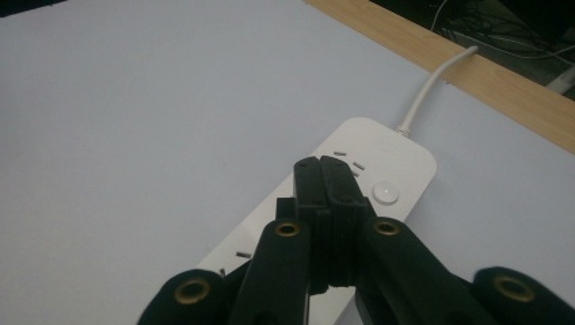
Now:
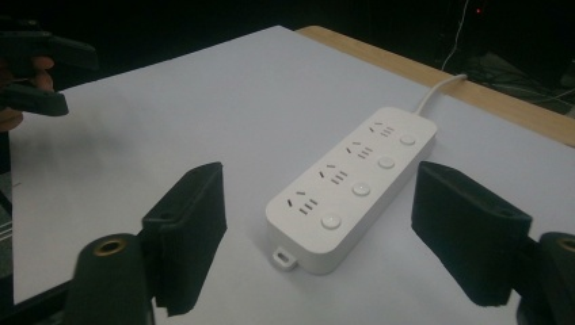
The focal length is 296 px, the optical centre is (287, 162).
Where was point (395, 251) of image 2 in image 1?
out of view
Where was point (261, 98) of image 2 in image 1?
[172, 80]
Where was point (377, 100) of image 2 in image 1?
[347, 91]
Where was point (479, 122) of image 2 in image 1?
[496, 137]
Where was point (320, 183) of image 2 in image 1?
hidden
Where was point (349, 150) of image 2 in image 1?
hidden
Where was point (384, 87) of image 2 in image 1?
[360, 66]
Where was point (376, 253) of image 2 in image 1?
out of view
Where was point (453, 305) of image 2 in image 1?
out of view
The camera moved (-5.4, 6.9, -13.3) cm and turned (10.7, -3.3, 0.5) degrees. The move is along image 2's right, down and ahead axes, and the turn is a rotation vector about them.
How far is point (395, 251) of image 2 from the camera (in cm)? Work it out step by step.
Same point in image 1: out of view, so can't triangulate
Depth ≈ 23.8 cm
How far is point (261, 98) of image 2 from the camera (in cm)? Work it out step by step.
Same point in image 1: (172, 80)
Lens distortion: small
Corrected for the turn = (172, 80) rotated by (-10.7, 3.3, -0.5) degrees = (194, 139)
Parallax in x = 194 - 261 = -67 px
Pixels from centre = 194 - 287 = -93 px
Depth = (focal length * move right - pixels from centre * move ahead) / parallax = (296 * (-5.4) - (-93) * (-13.3)) / (-67) = (-1598.4 - 1236.9) / (-67) = -2835.3 / (-67) = 42.3 cm
